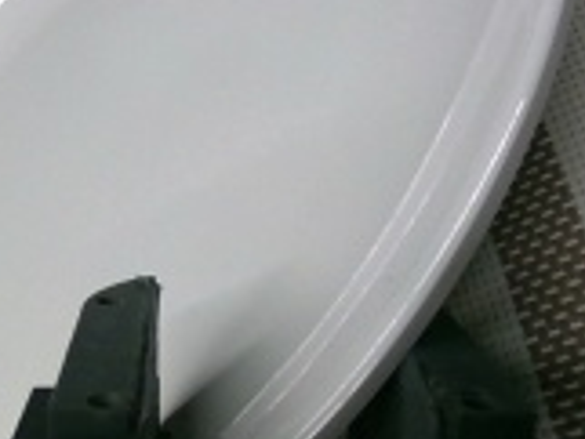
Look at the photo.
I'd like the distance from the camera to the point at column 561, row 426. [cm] 10.0 cm
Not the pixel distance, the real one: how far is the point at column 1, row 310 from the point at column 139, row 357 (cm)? 10.8 cm
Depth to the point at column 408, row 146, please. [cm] 11.6 cm
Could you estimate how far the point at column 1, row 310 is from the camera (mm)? 177 mm
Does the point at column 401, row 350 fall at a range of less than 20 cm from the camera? yes
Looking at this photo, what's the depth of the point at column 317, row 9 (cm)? 16.5 cm
